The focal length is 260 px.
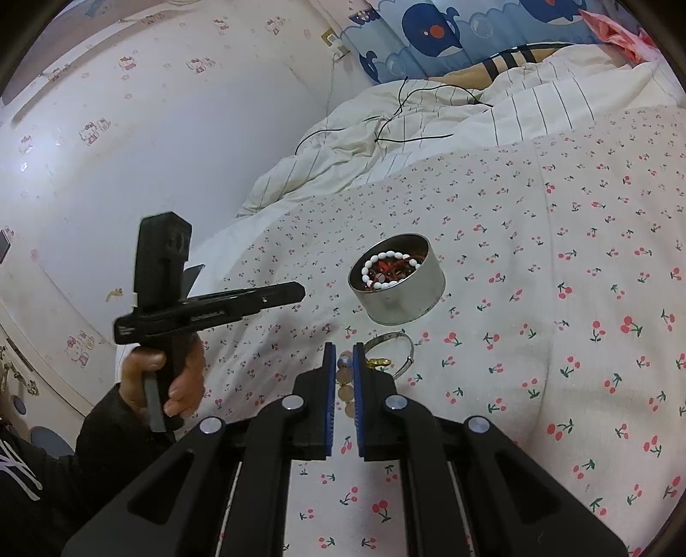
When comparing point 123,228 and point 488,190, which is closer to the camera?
point 488,190

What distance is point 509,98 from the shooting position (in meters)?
0.363

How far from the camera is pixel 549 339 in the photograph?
0.135 metres

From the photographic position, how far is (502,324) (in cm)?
18.1

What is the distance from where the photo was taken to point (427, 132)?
23.05 inches

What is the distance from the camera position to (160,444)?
18.9cm

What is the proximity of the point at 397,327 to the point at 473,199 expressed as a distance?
0.709 ft

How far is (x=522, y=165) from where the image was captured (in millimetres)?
274

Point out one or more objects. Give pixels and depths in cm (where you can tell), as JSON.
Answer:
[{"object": "peach bead bracelet", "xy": [344, 382]}, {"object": "round metal tin", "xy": [402, 300], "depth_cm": 24.8}, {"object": "rumpled striped duvet", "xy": [429, 129], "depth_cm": 58.5}, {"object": "silver bangle", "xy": [404, 342]}, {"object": "dark phone", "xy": [193, 274], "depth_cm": 56.8}]

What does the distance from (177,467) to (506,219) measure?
1.102ft

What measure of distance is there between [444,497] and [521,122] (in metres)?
0.572

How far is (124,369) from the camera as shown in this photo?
0.581 ft

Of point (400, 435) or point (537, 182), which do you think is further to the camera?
point (537, 182)

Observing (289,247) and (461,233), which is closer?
(461,233)

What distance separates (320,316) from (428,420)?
0.956ft

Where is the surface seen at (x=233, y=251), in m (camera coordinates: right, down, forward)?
(-0.256, -0.083, 0.569)

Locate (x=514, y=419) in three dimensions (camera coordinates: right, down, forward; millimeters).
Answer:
(104, 80, 122)

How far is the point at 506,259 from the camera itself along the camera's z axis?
0.224 m
